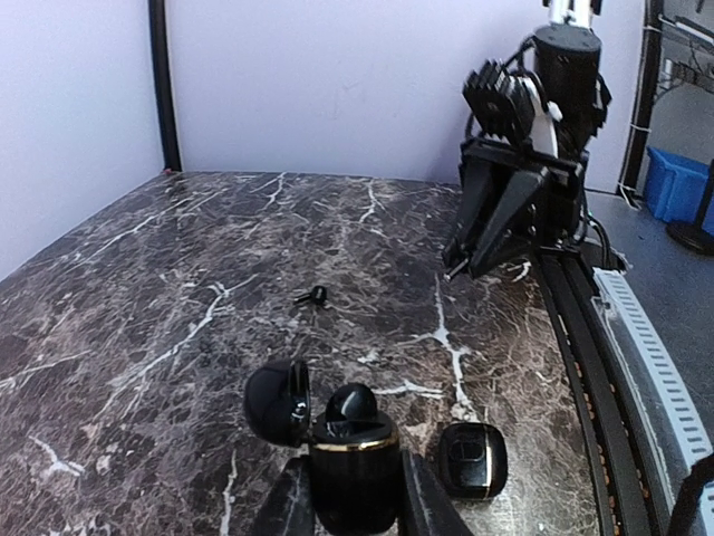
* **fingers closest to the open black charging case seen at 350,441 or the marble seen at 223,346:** the open black charging case
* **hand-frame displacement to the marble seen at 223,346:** 11.1 cm to the left, then 10.1 cm down, then 19.8 cm forward
